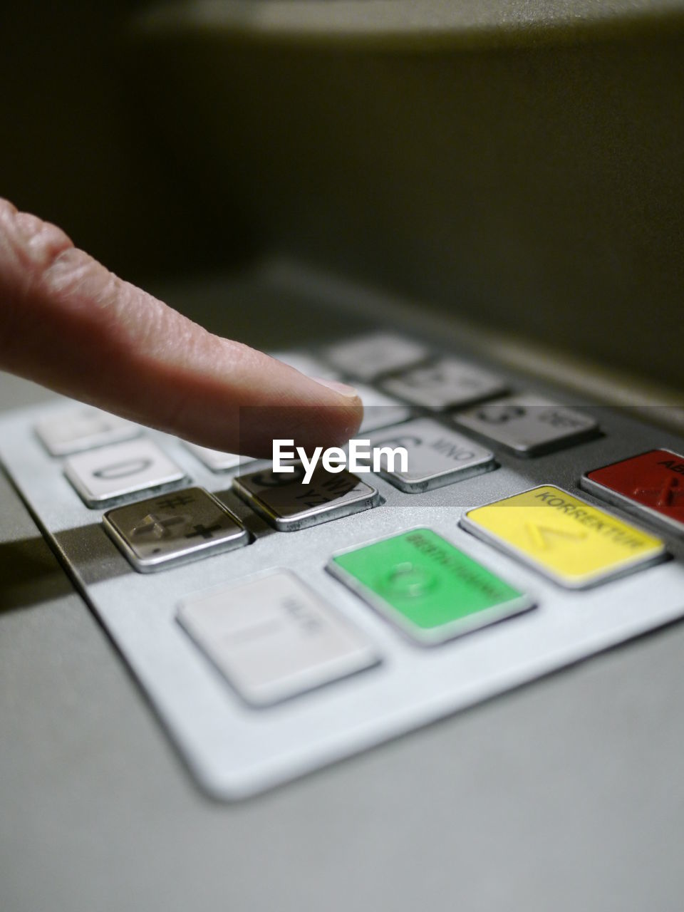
est. distance the yellow button located at <563, 536> to the white button located at <274, 638> (cm) ... 4.5
physical length of the white button located at <274, 638> (cm) ... 2.6
the silver metal key located at <173, 528> longest visible dimension (cm) ... 2.0
the yellow button located at <563, 536> maximum length (cm) ... 2.8
